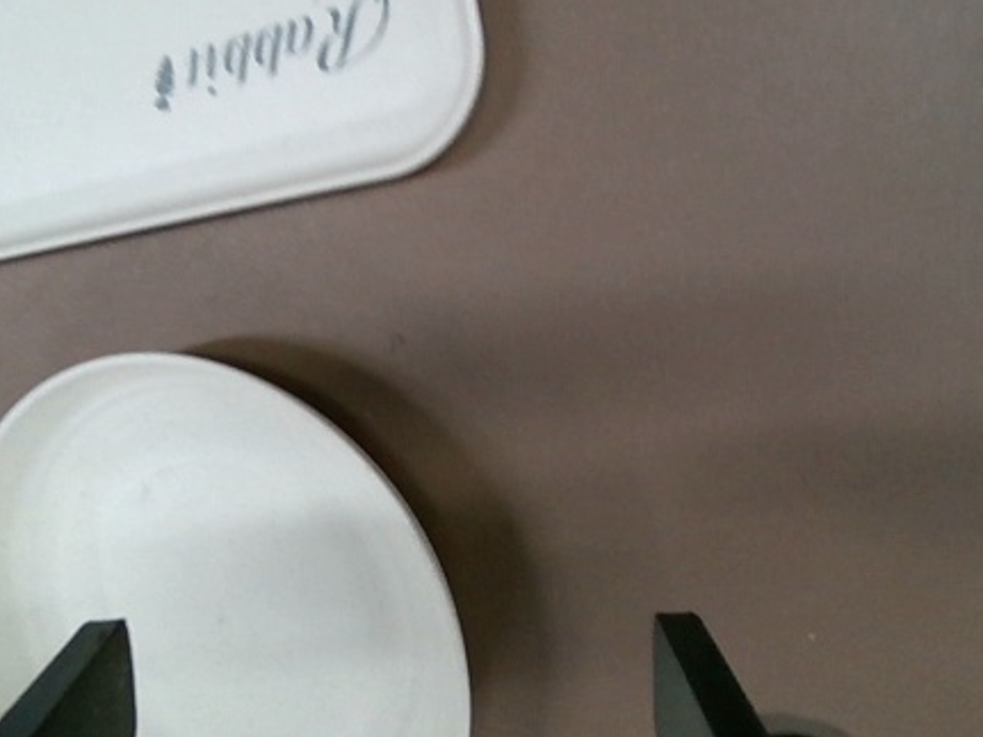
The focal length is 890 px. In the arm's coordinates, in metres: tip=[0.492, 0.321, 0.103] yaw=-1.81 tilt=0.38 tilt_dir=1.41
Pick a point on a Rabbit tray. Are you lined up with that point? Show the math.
Rabbit tray: at (85, 35)
Spot straight below the gripper: (544, 463)
Offset right in the picture ≈ -0.156 m
Offset up in the picture ≈ 0.133 m
Picture right, in the arm's axes = (cos(yaw), sin(yaw)) = (cos(-1.81), sin(-1.81)) = (-0.237, -0.972)
Picture up, in the arm's axes = (-sin(yaw), cos(yaw)) = (0.972, -0.237)
Move = offset right * picture right + offset up * picture up = -0.156 * (-0.237, -0.972) + 0.133 * (0.972, -0.237) = (0.166, 0.120) m
Target = tip + move = (0.492, 0.321) + (0.166, 0.120) = (0.658, 0.441) m
Length of the move = sqrt(0.166^2 + 0.120^2) = 0.205 m
Lined up (within 0.02 m)? 0.205 >= 0.02, so no
